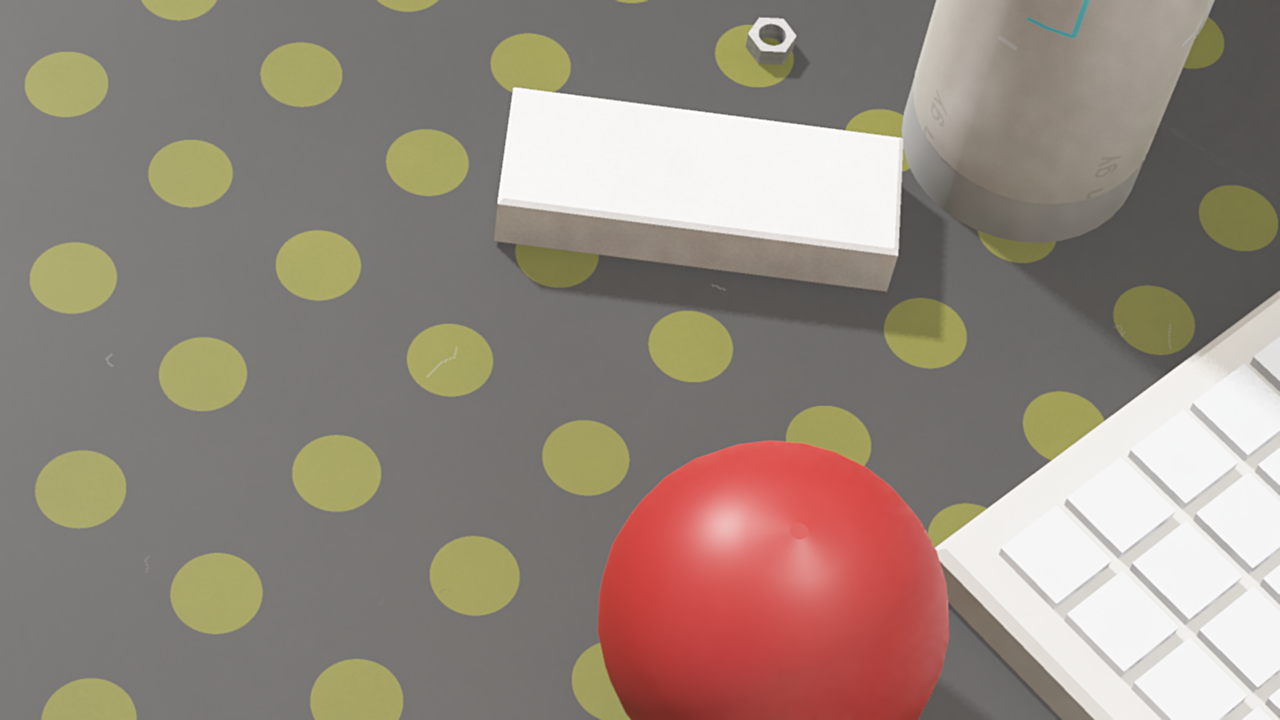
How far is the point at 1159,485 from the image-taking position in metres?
0.602

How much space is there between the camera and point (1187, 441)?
23.87 inches

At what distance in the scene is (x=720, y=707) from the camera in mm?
527

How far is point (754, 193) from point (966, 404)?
6.4 centimetres

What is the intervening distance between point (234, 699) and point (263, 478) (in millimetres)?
50

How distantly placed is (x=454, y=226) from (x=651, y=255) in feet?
0.143

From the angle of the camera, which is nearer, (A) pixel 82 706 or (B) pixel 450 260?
(A) pixel 82 706

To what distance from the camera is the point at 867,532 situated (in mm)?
532

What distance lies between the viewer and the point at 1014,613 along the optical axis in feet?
1.915

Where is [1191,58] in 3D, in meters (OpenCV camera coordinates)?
(0.129, -0.071, 0.684)

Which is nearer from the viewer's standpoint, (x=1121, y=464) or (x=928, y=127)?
(x=1121, y=464)

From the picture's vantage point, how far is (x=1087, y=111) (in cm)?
61.0

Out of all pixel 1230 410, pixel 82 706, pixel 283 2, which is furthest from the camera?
pixel 283 2

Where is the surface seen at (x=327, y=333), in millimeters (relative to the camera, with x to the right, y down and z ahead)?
(-66, -6, 619)

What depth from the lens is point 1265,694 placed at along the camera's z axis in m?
0.580

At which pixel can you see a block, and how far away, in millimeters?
(700, 190), 629 millimeters

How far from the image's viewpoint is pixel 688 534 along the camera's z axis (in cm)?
53.2

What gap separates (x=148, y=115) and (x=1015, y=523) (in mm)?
211
